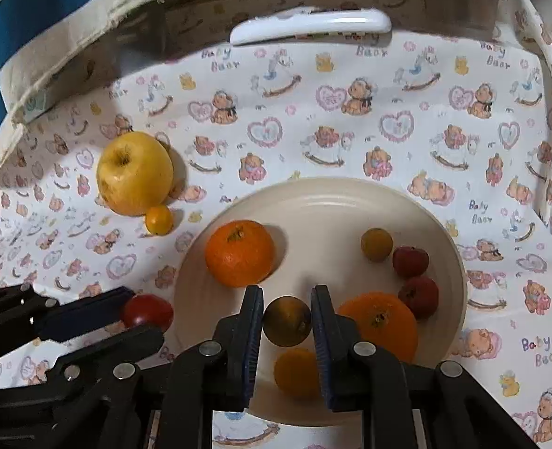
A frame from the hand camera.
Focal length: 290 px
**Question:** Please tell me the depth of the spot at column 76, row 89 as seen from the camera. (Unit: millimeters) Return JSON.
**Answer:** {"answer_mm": 328}

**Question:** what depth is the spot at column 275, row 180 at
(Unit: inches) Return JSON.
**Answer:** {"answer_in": 11.8}

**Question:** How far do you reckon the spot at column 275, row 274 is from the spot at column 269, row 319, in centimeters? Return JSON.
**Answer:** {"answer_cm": 8.9}

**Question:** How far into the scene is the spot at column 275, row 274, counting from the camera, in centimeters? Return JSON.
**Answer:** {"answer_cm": 20.9}

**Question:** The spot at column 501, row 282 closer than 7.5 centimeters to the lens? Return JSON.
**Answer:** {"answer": false}

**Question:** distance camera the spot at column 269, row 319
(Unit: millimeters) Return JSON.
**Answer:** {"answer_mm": 120}

